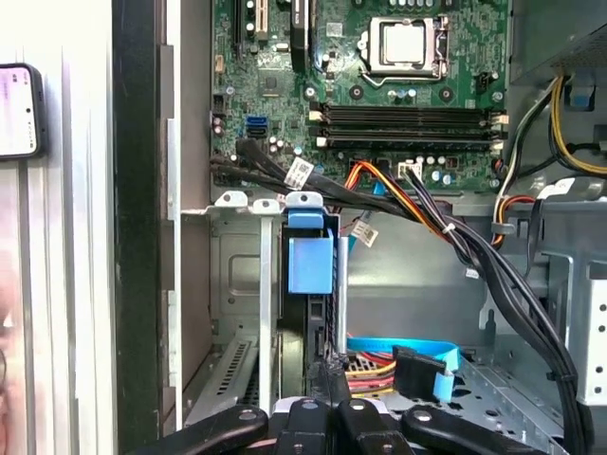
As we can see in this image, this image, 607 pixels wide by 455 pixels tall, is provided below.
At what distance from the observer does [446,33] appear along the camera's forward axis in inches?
12.22

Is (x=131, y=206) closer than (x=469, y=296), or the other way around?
(x=131, y=206)

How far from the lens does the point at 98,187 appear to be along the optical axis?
0.332 meters

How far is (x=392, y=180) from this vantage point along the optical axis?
0.270m

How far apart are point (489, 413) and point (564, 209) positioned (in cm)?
14.3

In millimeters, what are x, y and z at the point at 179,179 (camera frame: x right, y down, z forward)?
(-55, -23, 166)

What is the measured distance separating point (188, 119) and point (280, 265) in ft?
0.435

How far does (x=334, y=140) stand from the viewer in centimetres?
29.1

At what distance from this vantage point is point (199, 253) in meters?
0.294

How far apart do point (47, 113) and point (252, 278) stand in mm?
233

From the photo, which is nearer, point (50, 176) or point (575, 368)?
point (575, 368)

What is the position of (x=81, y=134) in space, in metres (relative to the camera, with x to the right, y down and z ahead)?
(-0.197, -0.087, 0.330)

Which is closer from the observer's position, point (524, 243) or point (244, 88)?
point (524, 243)

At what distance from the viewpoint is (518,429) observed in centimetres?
22.8

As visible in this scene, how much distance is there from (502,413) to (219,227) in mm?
256

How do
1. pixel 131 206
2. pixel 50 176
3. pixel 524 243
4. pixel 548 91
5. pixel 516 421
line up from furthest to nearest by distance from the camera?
1. pixel 50 176
2. pixel 548 91
3. pixel 524 243
4. pixel 516 421
5. pixel 131 206

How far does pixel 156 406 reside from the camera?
0.165 metres

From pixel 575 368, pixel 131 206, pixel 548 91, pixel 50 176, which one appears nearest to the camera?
pixel 131 206

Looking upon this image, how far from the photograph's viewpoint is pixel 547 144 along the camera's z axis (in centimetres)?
32.4

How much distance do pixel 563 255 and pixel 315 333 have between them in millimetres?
175

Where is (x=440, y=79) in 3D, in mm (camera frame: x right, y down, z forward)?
(115, -128, 312)

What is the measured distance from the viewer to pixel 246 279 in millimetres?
336

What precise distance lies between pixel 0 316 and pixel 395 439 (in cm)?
39.0
